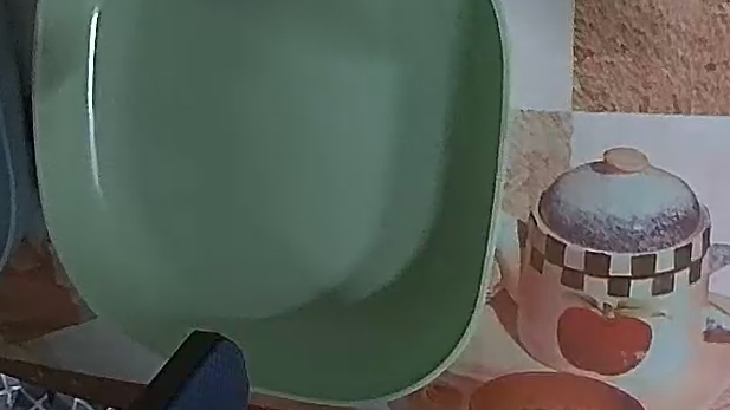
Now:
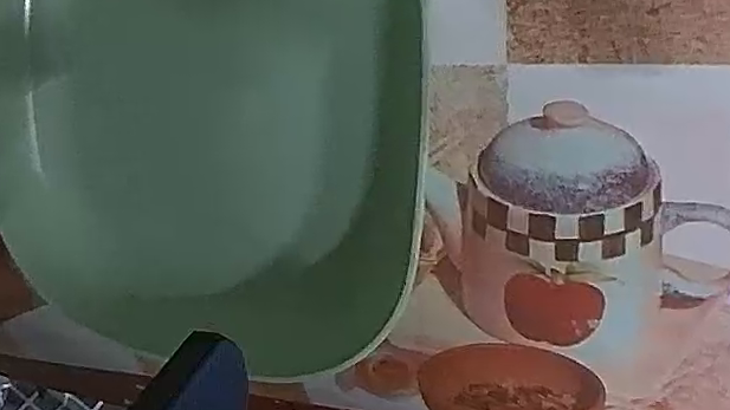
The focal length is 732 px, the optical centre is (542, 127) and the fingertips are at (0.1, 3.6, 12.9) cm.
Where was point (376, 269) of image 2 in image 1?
[440, 301]
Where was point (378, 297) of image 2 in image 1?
[442, 327]
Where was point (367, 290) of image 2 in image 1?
[430, 320]
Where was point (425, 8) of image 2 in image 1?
[498, 56]
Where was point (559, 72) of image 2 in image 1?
[620, 120]
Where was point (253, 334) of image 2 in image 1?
[306, 356]
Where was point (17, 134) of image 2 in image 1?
[77, 151]
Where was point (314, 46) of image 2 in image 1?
[382, 86]
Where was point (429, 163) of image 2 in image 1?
[498, 202]
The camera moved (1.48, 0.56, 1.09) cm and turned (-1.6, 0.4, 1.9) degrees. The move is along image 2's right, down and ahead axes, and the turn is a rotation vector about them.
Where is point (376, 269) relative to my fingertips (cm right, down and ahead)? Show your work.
Match in image 1: (440, 301)
Lens distortion: small
Corrected for the turn = (440, 301) rotated by (1.6, -0.4, -1.9) degrees = (441, 283)
Disparity in x = 441 - 376 = 65 px
Pixels from centre = 441 - 542 = -101 px
Depth = (focal length × move right - pixels from centre × move ahead) / disparity = (732 × 1.48 - (-101) × 1.09) / 65 = (1083.36 - (-110.09)) / 65 = 1193.45 / 65 = 18.4 cm
Right of the camera ≈ -4.3 cm
Down from the camera ≈ 3.7 cm
From the fingertips = (right, down, depth) - fingertips = (-4.3, 3.7, 18.4) - (0.1, 3.6, 12.9) = (-4.4, 0.1, 5.5) cm
Would closing now pinch that exact spot? no
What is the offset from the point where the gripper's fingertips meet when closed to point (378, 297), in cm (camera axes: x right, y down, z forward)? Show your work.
Match in image 1: (442, 327)
Lens distortion: small
Corrected for the turn = (442, 327) rotated by (1.6, -0.4, -1.9) degrees = (444, 309)
Disparity in x = 444 - 378 = 66 px
Pixels from centre = 444 - 542 = -98 px
Depth = (focal length × move right - pixels from centre × move ahead) / disparity = (732 × 1.48 - (-98) × 1.09) / 66 = (1083.36 - (-106.82)) / 66 = 1190.18 / 66 = 18.0 cm
Right of the camera ≈ -4.2 cm
Down from the camera ≈ 4.3 cm
From the fingertips = (right, down, depth) - fingertips = (-4.2, 4.3, 18.0) - (0.1, 3.6, 12.9) = (-4.3, 0.7, 5.1) cm
Would closing now pinch that exact spot? no
